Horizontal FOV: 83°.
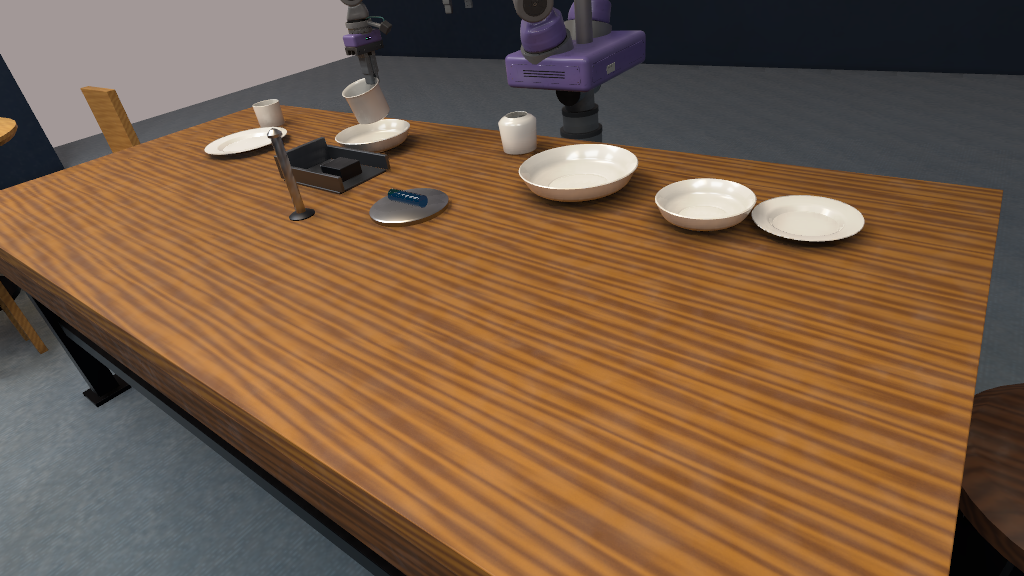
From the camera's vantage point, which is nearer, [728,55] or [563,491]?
[563,491]

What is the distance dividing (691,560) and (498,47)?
20.898 ft

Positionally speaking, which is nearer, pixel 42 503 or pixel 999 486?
pixel 999 486

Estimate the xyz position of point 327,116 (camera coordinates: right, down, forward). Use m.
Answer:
(-0.670, -0.623, 2.107)

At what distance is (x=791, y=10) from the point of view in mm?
4453

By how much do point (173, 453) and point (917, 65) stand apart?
5066 millimetres

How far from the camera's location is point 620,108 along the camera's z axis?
4287mm

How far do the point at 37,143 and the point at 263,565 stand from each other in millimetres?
4679

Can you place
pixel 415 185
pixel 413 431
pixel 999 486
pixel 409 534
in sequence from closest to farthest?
pixel 409 534 → pixel 413 431 → pixel 999 486 → pixel 415 185

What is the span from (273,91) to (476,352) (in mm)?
6412

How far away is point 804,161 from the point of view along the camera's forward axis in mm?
3101

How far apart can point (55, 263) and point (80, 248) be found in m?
0.068

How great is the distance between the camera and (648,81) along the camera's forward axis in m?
4.827

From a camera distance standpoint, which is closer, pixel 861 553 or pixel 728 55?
pixel 861 553

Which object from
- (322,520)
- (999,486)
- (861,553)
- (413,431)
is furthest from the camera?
(322,520)

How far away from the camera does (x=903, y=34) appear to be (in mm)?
4117

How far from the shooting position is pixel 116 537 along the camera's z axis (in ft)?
5.142

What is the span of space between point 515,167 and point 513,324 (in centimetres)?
66.5

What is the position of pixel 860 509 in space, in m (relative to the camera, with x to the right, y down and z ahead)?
(0.342, 0.217, 0.569)

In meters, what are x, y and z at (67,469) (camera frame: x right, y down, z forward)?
(-1.385, 0.565, 1.807)

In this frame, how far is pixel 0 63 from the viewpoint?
4.210 metres

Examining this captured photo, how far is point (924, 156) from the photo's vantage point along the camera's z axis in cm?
297.7

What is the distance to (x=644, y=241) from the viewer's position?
41.89 inches
